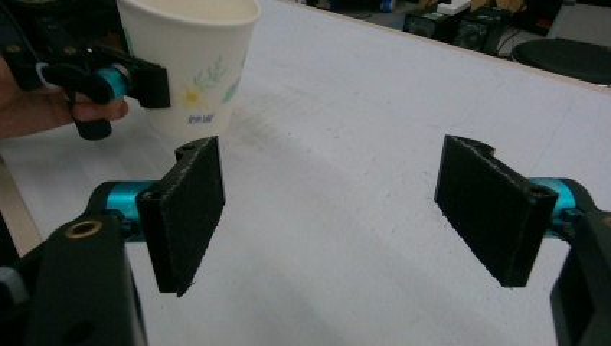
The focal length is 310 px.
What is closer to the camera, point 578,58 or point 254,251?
point 254,251

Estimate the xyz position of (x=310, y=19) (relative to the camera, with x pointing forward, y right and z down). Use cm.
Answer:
(55.0, 1.0, -27.0)

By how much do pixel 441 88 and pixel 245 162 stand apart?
243mm

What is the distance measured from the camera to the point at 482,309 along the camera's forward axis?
173 mm

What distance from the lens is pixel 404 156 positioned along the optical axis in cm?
26.9

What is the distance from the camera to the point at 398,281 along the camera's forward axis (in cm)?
18.4

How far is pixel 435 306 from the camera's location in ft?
0.570

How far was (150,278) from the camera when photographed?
0.187m

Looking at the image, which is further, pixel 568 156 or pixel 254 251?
pixel 568 156

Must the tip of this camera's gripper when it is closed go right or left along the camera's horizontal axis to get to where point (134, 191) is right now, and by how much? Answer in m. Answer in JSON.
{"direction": "left", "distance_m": 0.052}

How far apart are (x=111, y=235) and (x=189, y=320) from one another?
129mm

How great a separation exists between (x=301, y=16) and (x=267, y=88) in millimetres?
272

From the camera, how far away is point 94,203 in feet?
0.258

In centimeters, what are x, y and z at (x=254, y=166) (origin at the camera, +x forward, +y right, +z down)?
(26.1, -4.2, -0.5)

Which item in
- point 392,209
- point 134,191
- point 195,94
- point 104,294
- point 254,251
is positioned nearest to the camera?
point 104,294

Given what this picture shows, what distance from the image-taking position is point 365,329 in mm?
165

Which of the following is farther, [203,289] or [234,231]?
[234,231]

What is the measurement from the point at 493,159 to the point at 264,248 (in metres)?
0.148

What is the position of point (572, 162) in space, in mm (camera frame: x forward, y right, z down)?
(263, 227, -9)

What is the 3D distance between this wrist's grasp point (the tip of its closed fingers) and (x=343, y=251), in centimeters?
9.9

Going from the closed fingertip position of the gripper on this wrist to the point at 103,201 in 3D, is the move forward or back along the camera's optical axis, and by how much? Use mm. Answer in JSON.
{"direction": "back", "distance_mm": 34}

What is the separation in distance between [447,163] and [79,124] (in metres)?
0.263

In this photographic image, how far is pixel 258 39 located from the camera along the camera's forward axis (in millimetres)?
478

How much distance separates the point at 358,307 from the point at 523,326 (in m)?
0.088

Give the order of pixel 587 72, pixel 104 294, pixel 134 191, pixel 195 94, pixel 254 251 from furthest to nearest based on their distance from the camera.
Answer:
pixel 587 72, pixel 254 251, pixel 195 94, pixel 134 191, pixel 104 294

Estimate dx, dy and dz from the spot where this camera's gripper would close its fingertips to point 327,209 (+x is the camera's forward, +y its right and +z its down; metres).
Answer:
(0.114, 0.008, 0.020)

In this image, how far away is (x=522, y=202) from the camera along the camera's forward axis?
7.5 cm
